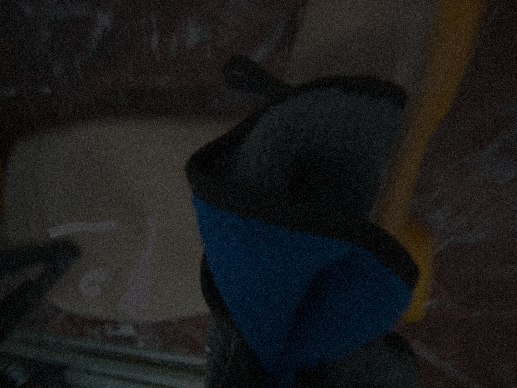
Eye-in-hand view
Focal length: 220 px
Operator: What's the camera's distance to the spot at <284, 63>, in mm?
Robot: 164 mm
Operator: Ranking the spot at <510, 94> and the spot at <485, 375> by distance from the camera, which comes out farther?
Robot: the spot at <485, 375>
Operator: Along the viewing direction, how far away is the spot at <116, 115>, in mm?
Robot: 220 mm
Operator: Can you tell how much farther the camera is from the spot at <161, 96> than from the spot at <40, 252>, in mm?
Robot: 45 mm
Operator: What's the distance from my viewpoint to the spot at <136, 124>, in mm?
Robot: 166 mm
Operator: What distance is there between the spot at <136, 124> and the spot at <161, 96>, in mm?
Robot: 49 mm
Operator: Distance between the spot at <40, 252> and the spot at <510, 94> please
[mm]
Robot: 323 mm
